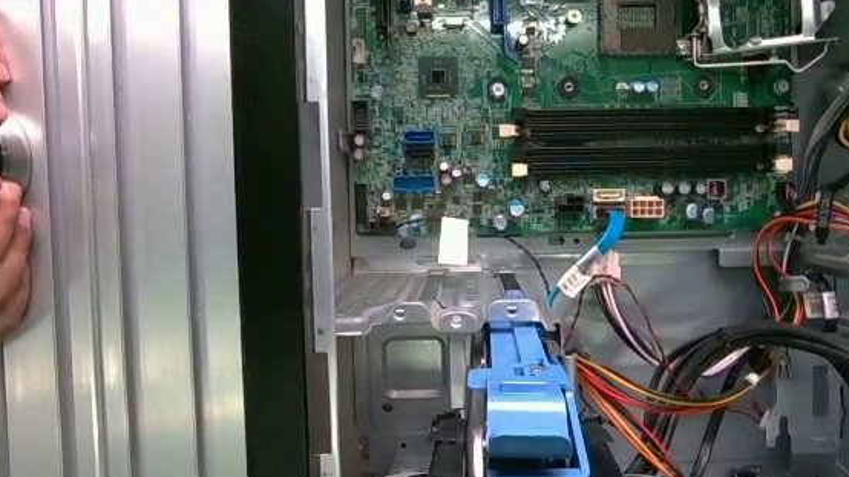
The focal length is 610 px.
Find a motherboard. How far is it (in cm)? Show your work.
Pixel: (560, 63)
Edges: (351, 36), (794, 36)
Apparent size = 794 - 351 = 443 px
Actual size ≈ 23.5 cm
Distance = focal length × actual size / apparent size = 610 × 23.5 / 443 = 32.4 cm
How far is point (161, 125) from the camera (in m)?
0.35
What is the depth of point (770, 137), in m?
0.33
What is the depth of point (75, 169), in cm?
34.8
